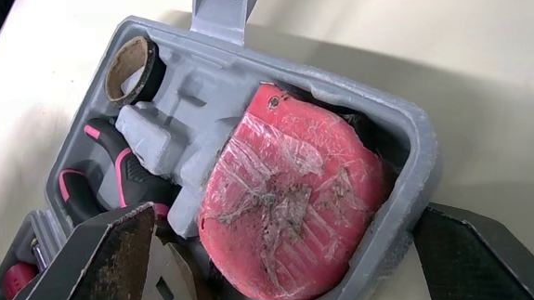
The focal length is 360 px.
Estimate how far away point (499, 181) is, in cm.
8.5
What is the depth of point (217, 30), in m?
0.136
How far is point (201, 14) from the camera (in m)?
0.142
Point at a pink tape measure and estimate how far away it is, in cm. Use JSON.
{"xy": [287, 202], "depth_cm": 10.1}
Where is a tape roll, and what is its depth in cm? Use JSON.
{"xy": [133, 66], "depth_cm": 19.4}
